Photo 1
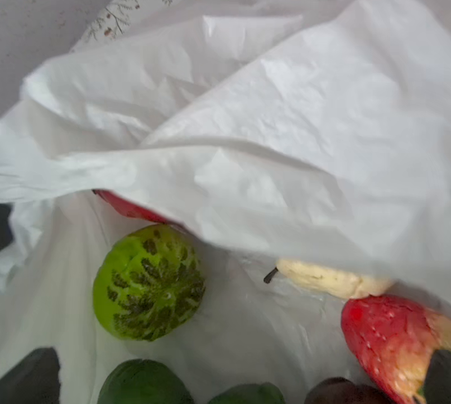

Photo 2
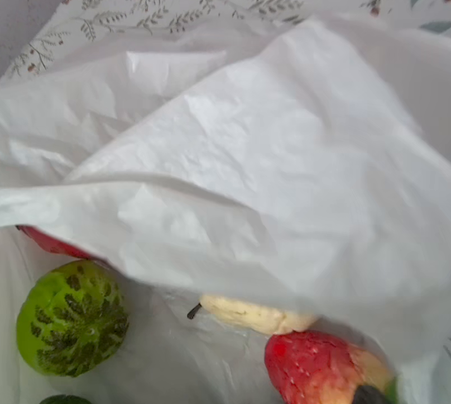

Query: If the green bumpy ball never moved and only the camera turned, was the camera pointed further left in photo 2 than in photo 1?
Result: No
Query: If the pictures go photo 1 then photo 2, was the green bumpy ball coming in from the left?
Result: No
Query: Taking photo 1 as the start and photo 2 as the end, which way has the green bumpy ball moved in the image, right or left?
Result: Left
